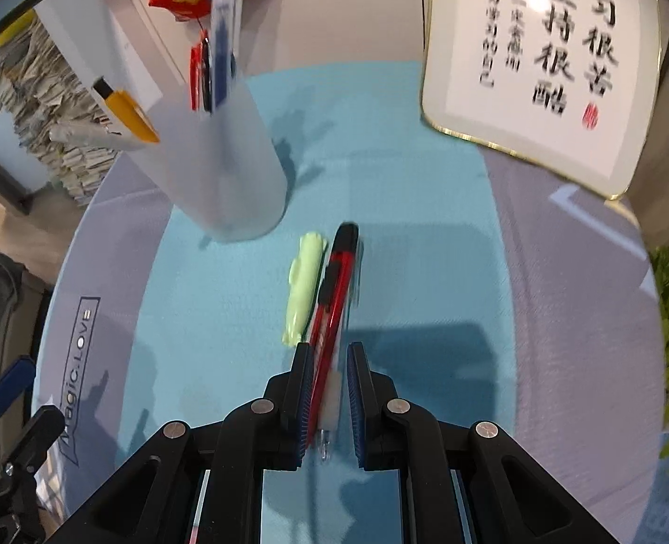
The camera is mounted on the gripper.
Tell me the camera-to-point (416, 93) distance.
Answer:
Approximately 9 inches.
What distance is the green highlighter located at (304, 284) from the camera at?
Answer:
Approximately 6 inches.
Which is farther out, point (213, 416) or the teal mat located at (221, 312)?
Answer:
The teal mat located at (221, 312).
